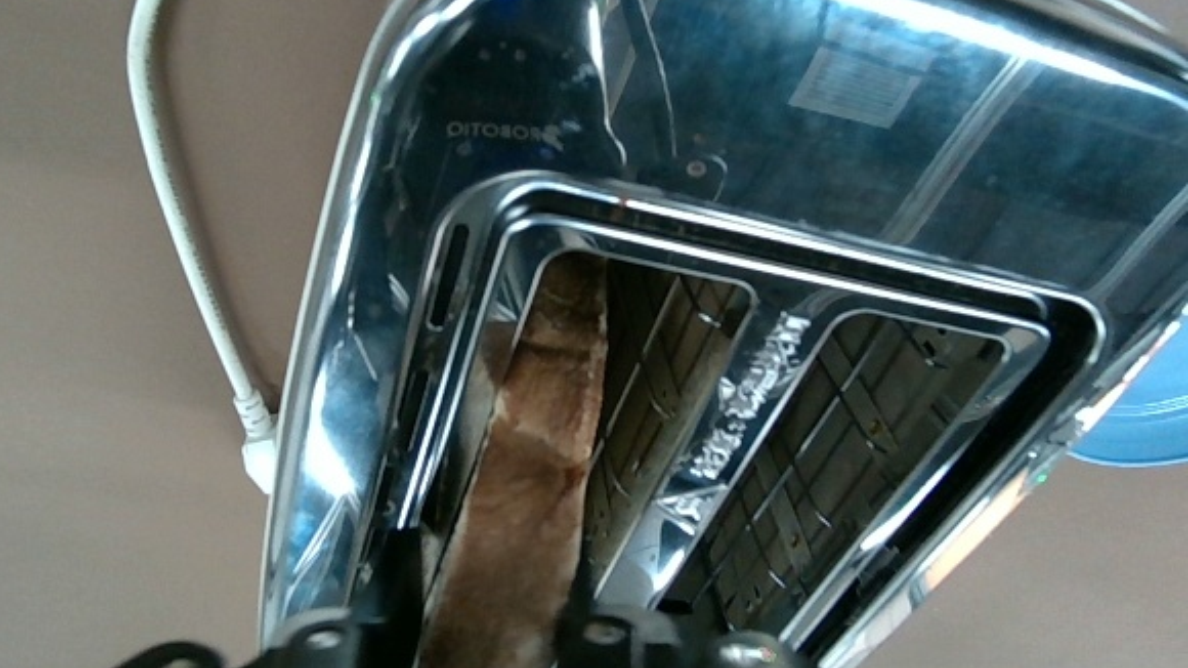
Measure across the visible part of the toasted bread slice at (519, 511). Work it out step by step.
Physical size ≈ 1.9 cm
Opposite edges: (466, 499), (582, 527)
Size in the image = √((582 − 466)² + (527 − 499)²) = 119 px
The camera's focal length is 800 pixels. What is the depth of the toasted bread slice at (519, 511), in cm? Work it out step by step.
Distance from the camera = focal length × physical size / size in the image = 800 × 1.9 / 119 = 12.8 cm
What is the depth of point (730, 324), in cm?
13.5
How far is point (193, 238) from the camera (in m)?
0.323
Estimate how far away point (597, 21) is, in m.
0.101
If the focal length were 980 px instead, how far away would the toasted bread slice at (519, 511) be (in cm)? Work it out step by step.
Distance from the camera = focal length × physical size / size in the image = 980 × 1.9 / 119 = 15.6 cm
